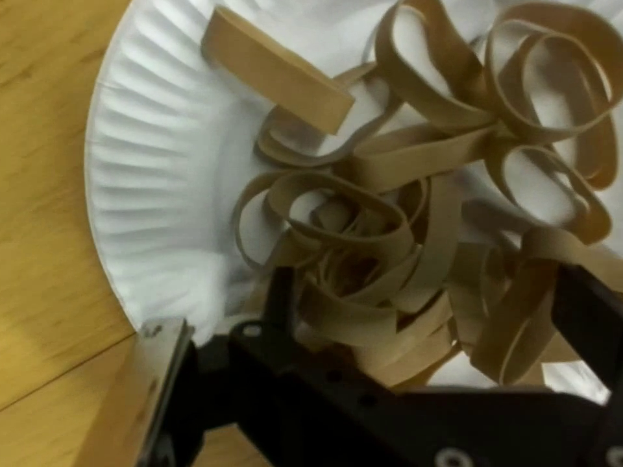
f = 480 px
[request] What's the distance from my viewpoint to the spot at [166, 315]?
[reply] 202 millimetres
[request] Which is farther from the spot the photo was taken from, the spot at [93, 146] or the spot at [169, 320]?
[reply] The spot at [93, 146]
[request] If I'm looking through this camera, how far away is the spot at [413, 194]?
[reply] 170 millimetres
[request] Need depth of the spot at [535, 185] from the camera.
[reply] 169 millimetres
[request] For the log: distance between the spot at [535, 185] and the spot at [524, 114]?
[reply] 26 millimetres
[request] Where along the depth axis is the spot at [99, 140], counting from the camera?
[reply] 179 millimetres
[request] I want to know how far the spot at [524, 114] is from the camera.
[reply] 159 millimetres
